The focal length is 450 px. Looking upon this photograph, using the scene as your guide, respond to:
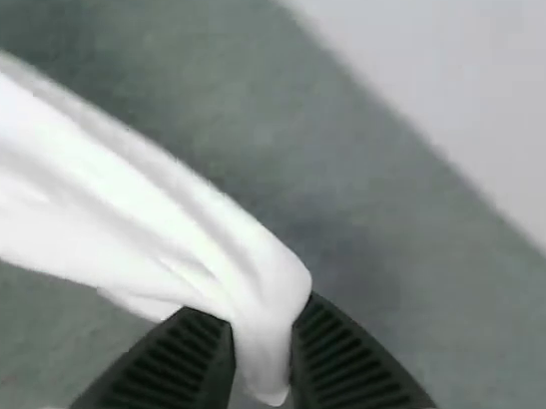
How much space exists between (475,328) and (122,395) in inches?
16.38

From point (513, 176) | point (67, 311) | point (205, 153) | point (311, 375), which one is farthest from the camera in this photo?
point (513, 176)

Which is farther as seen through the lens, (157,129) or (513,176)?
(513,176)

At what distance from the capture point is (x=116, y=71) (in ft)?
1.11

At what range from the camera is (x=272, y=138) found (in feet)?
1.24

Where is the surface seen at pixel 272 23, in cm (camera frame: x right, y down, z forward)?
(-0.1, -15.8, 39.6)

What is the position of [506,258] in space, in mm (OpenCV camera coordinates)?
(244, 57, 459)

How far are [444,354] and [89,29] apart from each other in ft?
1.31

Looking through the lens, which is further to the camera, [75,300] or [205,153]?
[205,153]

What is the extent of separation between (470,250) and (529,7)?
0.23 meters

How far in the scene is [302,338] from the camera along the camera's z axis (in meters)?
0.10

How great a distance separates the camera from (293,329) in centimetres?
10.8

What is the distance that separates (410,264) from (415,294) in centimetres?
2.7

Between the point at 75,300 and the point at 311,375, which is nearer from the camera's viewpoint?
the point at 311,375

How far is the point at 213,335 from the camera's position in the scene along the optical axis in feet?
0.34

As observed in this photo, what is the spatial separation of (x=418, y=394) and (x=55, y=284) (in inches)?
10.70

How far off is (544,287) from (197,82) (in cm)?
41.6

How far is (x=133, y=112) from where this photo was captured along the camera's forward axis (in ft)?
1.11

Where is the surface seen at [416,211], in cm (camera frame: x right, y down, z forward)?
(13.8, 0.7, 42.4)

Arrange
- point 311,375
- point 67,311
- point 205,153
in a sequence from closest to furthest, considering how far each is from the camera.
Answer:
point 311,375, point 67,311, point 205,153

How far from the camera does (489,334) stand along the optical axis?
1.413ft

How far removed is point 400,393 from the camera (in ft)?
0.28

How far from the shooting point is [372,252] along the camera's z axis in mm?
396
